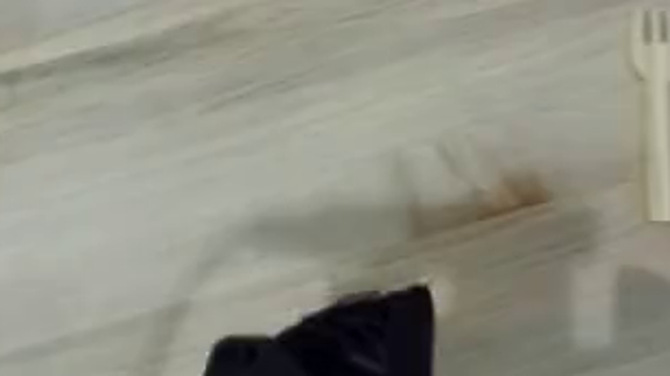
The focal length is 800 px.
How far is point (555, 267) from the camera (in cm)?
41.3
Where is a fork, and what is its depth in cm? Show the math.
Location: (653, 25)
Edges: (655, 9), (655, 221)
Span in pixels = 221 - 9 = 212 px
Actual span ≈ 11.2 cm
Distance = focal length · actual span / span in pixels = 800 · 11.2 / 212 = 42.3 cm
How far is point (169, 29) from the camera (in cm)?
40.9
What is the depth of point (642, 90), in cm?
41.7
